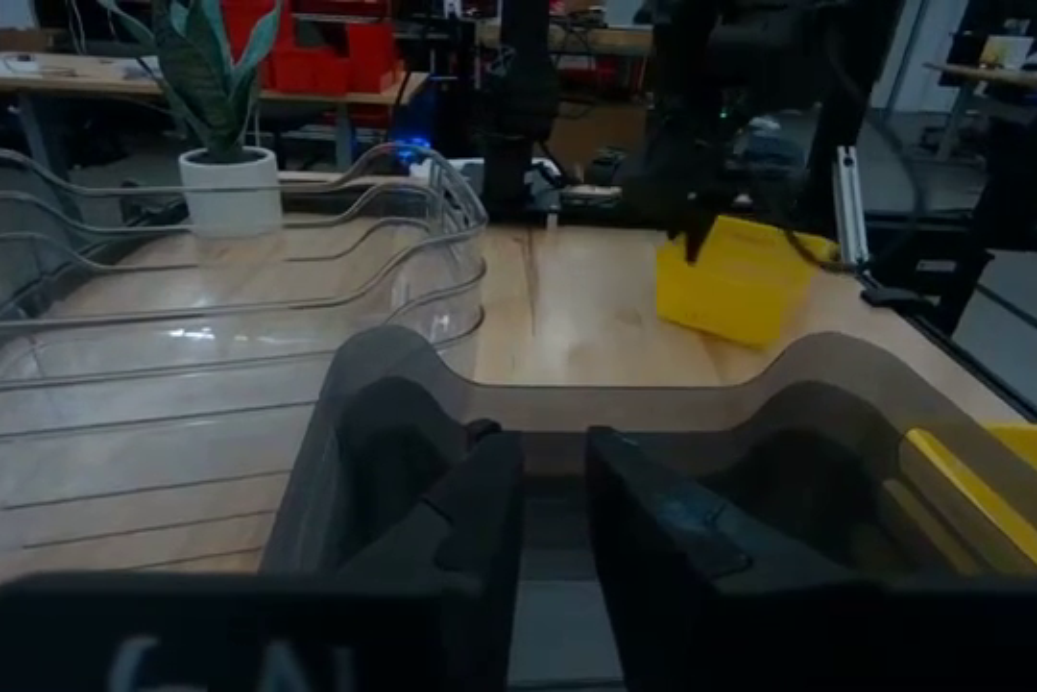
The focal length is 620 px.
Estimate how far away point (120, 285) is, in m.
0.537
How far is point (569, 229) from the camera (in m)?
0.742
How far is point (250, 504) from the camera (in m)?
0.315
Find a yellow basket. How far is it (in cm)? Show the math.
Position in the image: (730, 296)
Edges: (657, 254), (802, 299)
Apparent size = sqrt((802 - 657)**2 + (299 - 254)**2) = 152 px
Actual size ~ 12.3 cm
Depth = focal length * actual size / apparent size = 620 * 12.3 / 152 = 50.2 cm
